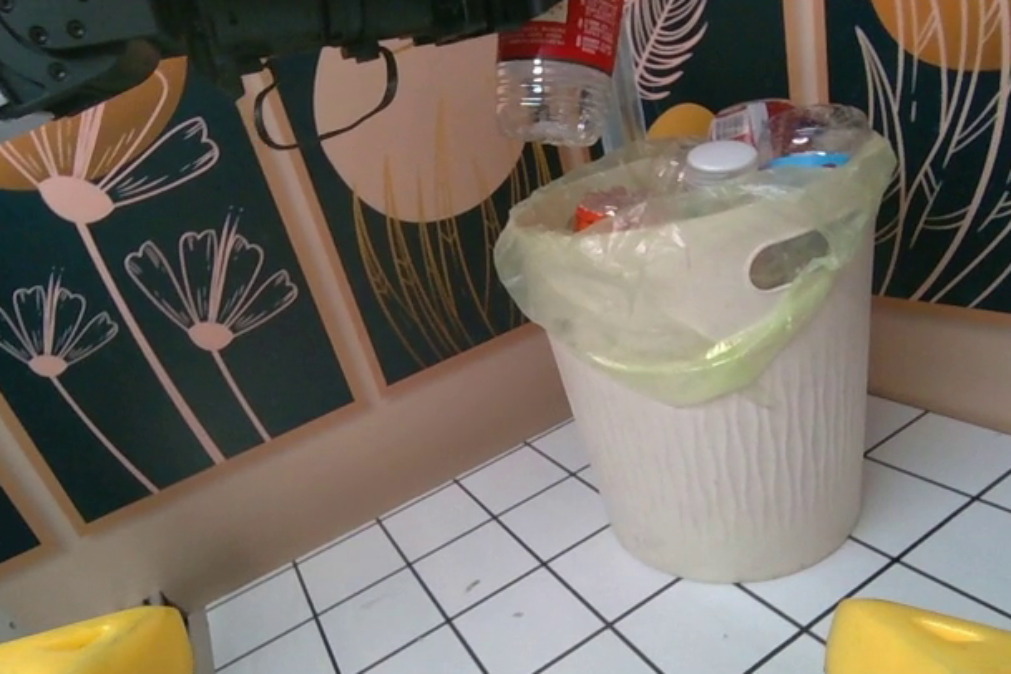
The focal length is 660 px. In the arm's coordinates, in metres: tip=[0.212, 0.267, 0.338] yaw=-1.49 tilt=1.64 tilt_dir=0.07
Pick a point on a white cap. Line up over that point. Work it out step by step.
White cap: at (722, 158)
Going straight down, the gripper lands: below the image
Gap right in the image ≈ 0.133 m
Gap up in the image ≈ 0.319 m
Image right, in the arm's axes = (cos(yaw), sin(yaw)) = (cos(-1.49), sin(-1.49)) = (0.081, -0.997)
Image up, in the arm's axes = (-sin(yaw), cos(yaw)) = (0.997, 0.081)
Move = gap right · image right + gap up · image up = 0.133 · (0.081, -0.997) + 0.319 · (0.997, 0.081) = (0.329, -0.107) m
Goal = tip + move = (0.212, 0.267) + (0.329, -0.107) = (0.541, 0.160) m
Length of the move = √(0.329² + (-0.107)²) = 0.346 m
Lined up before moving (within 0.02 m)? 0.346 ≥ 0.02, so no
